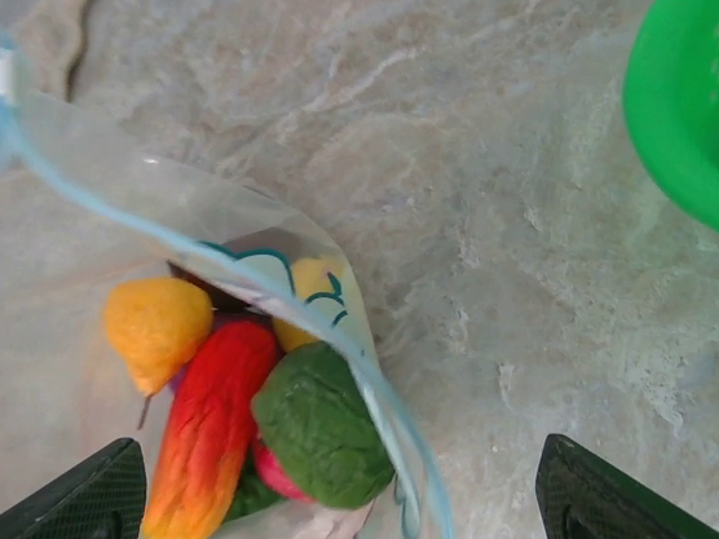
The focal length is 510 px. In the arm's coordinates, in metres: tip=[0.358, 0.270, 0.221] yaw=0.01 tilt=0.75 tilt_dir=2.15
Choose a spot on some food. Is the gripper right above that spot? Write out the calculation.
Food: pixel (216, 406)
Where the gripper would land: (507, 394)
Gap right in the picture ≈ -0.122 m
Gap up in the picture ≈ -0.003 m
Picture right, in the arm's axes = (cos(yaw), sin(yaw)) = (cos(0.01), sin(0.01)) = (1.000, 0.010)
Picture up, in the arm's axes = (-sin(yaw), cos(yaw)) = (-0.010, 1.000)
Move = gap right × picture right + gap up × picture up = -0.122 × (1.000, 0.010) + (-0.003) × (-0.010, 1.000) = (-0.122, -0.004) m
Goal = tip + move = (0.358, 0.270) + (-0.122, -0.004) = (0.236, 0.266) m
Distance to move = √((-0.122)² + (-0.004)²) = 0.122 m
Lined up (within 0.02 m)? 0.122 ≥ 0.02, so no
